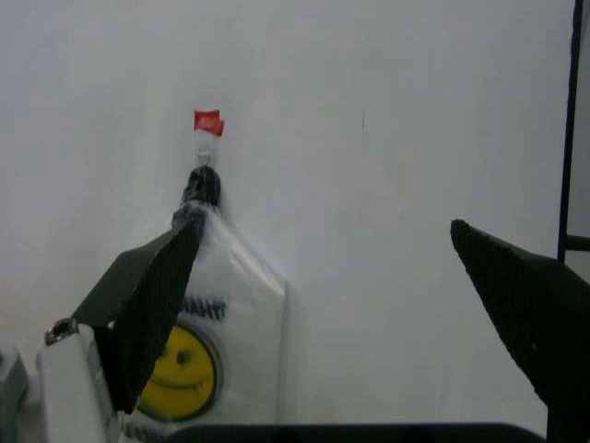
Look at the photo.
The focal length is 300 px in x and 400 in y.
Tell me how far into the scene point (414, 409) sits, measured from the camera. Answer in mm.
~410 millimeters.
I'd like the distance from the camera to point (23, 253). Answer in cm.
~64.9 centimeters.
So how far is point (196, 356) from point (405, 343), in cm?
~31.3 centimeters.
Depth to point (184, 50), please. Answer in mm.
~534 millimeters.
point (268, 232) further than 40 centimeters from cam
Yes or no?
Yes.
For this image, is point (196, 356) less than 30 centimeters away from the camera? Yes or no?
No.
